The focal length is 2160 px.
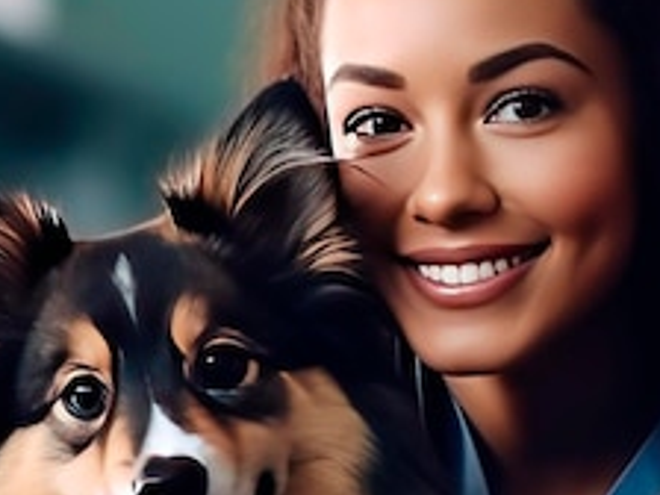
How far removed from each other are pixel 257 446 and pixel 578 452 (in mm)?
255

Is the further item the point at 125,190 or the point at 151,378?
the point at 125,190

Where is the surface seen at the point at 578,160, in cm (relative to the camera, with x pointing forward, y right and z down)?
(88, 10, -4)

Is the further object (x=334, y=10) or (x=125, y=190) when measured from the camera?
(x=125, y=190)

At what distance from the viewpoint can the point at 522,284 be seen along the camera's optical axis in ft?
2.89

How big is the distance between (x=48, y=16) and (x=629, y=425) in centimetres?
282

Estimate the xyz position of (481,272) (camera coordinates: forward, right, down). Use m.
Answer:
(0.86, 0.06, 0.01)

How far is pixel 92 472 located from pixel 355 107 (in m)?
0.19

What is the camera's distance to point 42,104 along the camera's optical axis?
3855mm

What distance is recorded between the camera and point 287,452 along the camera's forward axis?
80 centimetres

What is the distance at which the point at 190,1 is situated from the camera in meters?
4.29

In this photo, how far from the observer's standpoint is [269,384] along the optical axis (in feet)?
2.65

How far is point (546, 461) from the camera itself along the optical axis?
100 centimetres

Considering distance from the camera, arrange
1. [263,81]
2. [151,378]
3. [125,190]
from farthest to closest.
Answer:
[125,190] → [263,81] → [151,378]

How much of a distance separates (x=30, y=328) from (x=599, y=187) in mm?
246

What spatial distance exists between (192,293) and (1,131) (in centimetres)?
302

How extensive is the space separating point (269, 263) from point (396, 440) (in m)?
0.09

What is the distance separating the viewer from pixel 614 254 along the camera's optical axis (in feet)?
3.02

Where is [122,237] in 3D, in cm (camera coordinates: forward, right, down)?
(82, -8, 0)

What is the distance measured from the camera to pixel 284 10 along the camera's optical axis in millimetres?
987

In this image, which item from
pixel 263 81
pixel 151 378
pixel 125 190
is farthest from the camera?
pixel 125 190

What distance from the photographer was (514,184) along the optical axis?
864 millimetres
